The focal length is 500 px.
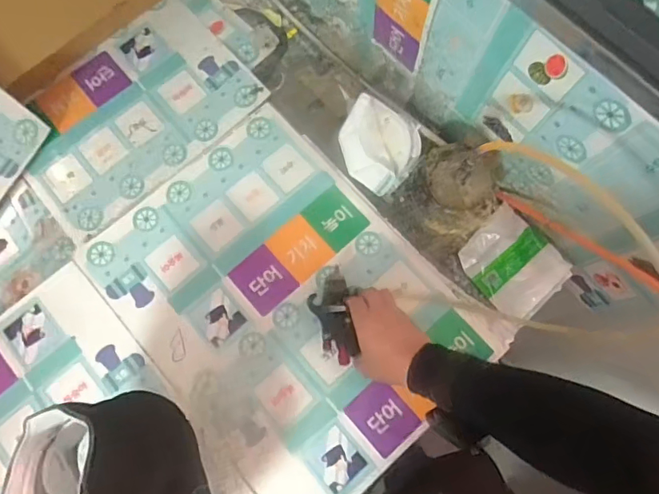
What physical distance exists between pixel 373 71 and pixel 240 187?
11.22 inches

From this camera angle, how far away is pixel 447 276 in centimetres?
76.3

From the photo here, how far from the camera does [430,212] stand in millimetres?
685

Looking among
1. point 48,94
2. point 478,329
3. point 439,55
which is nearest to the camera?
point 439,55

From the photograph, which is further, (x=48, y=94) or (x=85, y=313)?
(x=48, y=94)

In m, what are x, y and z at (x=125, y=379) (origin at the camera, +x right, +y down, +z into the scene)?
(-0.292, 0.190, 0.724)

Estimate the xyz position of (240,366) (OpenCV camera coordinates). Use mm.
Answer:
(-128, 172, 725)

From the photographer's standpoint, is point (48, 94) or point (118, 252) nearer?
point (118, 252)

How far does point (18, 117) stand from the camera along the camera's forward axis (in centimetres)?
74.8

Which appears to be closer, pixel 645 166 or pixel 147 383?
pixel 645 166

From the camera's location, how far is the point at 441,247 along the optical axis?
759 mm

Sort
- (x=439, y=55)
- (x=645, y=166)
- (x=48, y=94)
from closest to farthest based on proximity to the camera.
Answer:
(x=645, y=166) → (x=439, y=55) → (x=48, y=94)

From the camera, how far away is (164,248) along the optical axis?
0.774m

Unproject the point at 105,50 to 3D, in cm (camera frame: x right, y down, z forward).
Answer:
(-38.4, -33.6, 86.4)

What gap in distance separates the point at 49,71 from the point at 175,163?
0.941 ft

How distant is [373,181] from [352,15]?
25.5cm

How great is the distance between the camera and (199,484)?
549 mm

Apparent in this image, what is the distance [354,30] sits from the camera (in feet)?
2.594

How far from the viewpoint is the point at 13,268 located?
0.779 m

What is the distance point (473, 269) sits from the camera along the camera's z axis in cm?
75.6

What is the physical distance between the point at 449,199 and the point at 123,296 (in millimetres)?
494

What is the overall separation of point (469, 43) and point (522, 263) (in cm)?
33.3

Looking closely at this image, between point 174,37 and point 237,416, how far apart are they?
2.100ft
